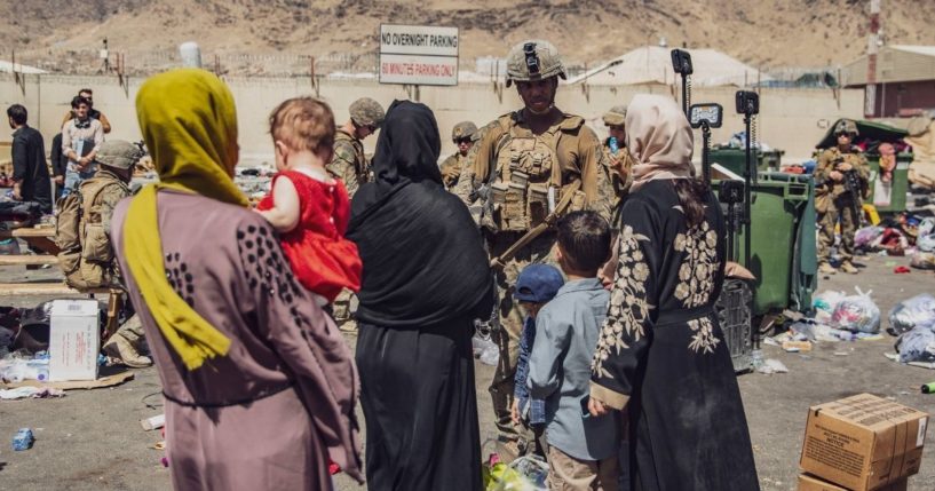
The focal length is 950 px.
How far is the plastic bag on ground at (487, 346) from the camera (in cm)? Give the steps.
Edges: (476, 330), (495, 366)
True span ≈ 32.4 cm
Apparent span = √((495 - 476)² + (366 - 330)²) = 41 px
Depth = focal length × true span / apparent span = 950 × 32.4 / 41 = 750.7 cm
